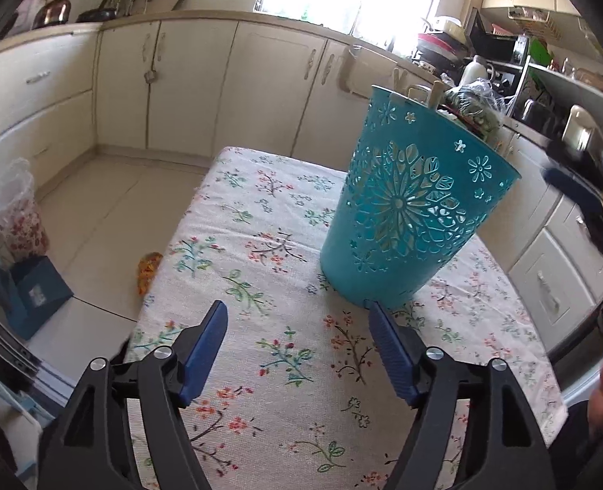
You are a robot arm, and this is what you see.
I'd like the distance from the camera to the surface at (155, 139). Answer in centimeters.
The depth is 95.4 cm.
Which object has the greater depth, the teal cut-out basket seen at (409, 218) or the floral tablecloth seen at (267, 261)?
The farther one is the floral tablecloth.
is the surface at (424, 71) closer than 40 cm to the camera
No
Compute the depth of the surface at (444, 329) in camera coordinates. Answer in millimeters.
I'd say 205 mm.
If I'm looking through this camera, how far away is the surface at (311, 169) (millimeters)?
Maybe 367 mm.
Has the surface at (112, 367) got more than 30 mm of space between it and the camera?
Yes
